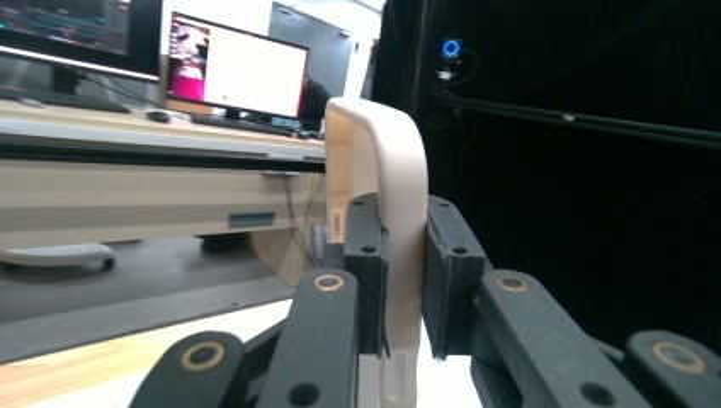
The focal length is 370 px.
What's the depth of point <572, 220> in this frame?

1.19 m

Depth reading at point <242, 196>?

1.55 m

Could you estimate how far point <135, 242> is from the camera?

1.97 m

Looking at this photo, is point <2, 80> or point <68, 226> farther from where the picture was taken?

point <2, 80>

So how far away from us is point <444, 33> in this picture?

1.50 m

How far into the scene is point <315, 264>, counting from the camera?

1.94 m

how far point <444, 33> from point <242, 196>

1.07 m

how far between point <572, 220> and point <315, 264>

1.22 m

